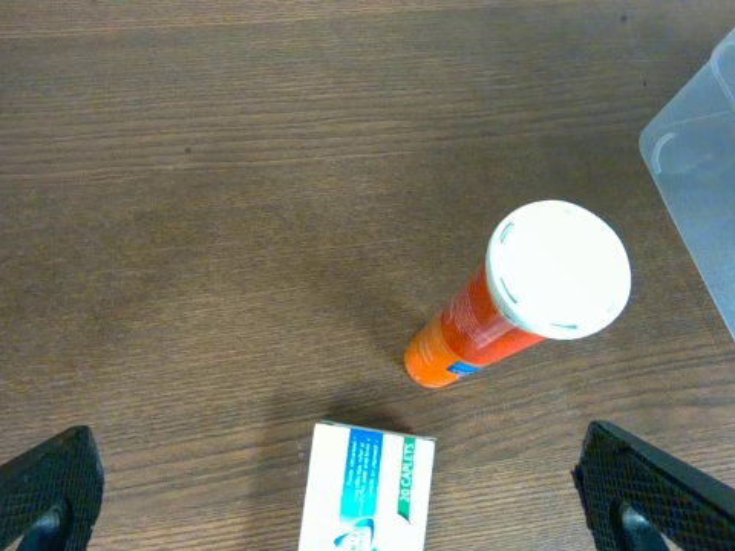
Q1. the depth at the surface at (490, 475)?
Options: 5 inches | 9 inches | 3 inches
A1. 9 inches

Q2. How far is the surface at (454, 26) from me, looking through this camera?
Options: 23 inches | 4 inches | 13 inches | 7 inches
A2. 13 inches

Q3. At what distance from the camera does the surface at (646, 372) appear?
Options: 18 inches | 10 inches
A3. 10 inches

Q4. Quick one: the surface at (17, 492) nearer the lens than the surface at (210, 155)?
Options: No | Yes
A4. Yes

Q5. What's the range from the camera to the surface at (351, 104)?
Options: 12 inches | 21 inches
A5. 12 inches

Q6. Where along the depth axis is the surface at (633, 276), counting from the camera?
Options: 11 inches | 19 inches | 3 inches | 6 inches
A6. 11 inches

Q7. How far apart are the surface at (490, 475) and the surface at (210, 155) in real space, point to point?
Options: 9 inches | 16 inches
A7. 9 inches

